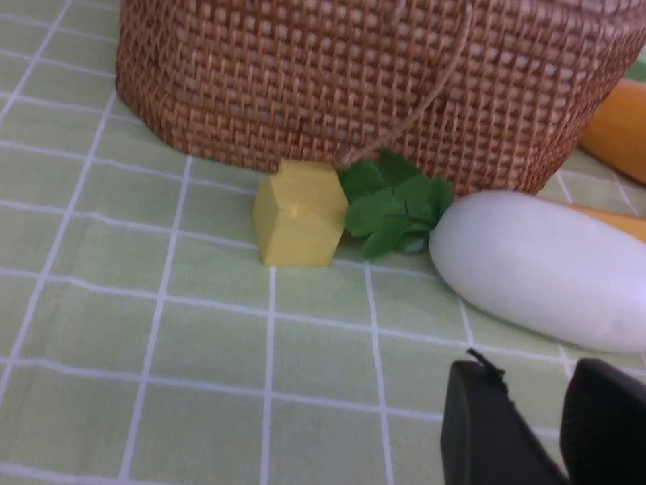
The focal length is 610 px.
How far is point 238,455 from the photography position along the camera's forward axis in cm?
22.1

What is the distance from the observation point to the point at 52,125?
0.324 meters

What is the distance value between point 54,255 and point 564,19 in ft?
0.821

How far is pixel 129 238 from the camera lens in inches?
11.14

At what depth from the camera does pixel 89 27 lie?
406mm

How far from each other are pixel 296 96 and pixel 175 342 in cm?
12.9

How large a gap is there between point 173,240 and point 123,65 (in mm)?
115

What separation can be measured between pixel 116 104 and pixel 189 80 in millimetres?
82

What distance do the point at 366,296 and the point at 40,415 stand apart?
158mm

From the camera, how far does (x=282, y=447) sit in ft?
0.754

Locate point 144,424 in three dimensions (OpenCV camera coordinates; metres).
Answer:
(-0.065, 0.066, 0.218)

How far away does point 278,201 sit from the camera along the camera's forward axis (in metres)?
0.269

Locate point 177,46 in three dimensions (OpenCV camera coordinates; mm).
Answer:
(-70, -94, 291)

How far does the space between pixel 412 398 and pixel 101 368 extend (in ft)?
0.429

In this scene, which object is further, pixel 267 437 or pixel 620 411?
pixel 267 437

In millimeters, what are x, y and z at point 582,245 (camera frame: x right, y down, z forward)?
(116, 1, 280)

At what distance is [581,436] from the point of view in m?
0.113

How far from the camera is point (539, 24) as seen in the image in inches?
11.06

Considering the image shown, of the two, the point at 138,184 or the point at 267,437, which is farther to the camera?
the point at 138,184

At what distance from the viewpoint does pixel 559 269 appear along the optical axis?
0.894 feet

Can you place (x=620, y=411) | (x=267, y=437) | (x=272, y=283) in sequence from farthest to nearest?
1. (x=272, y=283)
2. (x=267, y=437)
3. (x=620, y=411)

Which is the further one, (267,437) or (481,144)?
(481,144)

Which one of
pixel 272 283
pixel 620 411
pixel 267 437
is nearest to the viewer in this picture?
pixel 620 411
